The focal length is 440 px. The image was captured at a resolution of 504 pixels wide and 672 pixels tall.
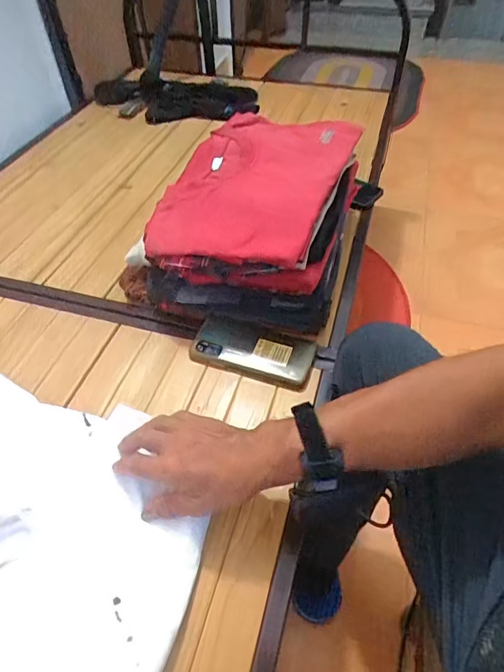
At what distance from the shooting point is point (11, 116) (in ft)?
3.581

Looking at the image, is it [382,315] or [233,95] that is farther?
[382,315]

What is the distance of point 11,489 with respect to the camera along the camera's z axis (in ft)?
1.563

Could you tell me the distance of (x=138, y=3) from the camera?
115.9cm

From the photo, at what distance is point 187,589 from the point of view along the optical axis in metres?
0.408

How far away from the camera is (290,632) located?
70.7cm

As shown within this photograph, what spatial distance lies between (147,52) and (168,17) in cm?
15.9

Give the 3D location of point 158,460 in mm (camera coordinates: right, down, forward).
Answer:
(-89, 117, 421)

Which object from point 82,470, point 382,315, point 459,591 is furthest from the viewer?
point 382,315

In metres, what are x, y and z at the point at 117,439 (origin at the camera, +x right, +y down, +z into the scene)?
(-0.151, 0.116, 0.498)

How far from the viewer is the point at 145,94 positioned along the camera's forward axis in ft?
3.645

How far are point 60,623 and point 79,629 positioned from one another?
1.8 centimetres

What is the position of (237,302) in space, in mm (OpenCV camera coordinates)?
(-20, -47, 615)

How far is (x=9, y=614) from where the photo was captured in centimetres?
39.8

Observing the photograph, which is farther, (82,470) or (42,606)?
(82,470)

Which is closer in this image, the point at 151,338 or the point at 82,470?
the point at 82,470

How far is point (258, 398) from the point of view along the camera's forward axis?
576 mm

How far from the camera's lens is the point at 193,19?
1.140 metres

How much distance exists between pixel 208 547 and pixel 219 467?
0.323 feet

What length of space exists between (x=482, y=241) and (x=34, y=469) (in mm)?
1352

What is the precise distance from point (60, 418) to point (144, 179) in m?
0.675

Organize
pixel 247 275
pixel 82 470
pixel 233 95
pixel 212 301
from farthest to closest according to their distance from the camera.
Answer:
pixel 233 95 > pixel 212 301 > pixel 247 275 > pixel 82 470

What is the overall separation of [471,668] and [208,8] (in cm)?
136.9
